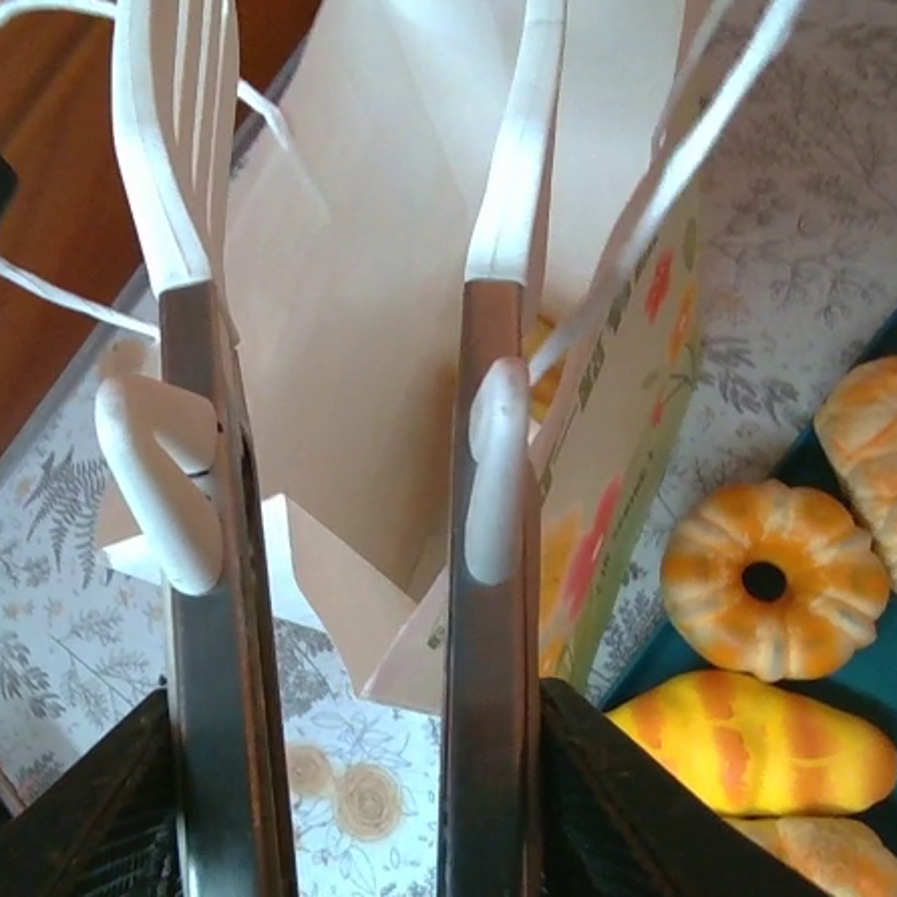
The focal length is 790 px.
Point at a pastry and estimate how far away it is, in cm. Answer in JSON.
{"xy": [775, 586], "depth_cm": 33.8}
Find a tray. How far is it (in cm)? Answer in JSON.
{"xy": [883, 686], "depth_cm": 33.6}
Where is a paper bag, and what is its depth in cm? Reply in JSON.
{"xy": [350, 224], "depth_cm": 28.2}
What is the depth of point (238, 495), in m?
0.090
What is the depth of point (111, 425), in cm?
7.5
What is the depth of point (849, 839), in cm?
29.7
